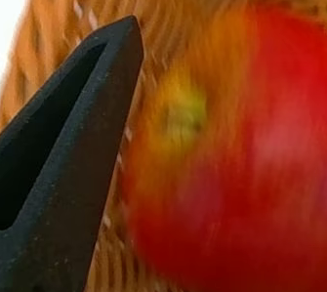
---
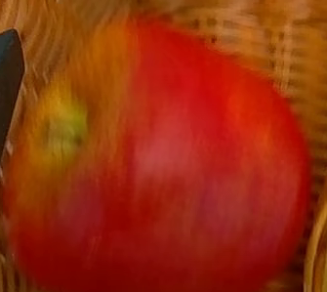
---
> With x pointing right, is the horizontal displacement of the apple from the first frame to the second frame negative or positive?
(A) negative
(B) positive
A
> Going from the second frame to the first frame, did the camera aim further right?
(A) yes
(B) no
B
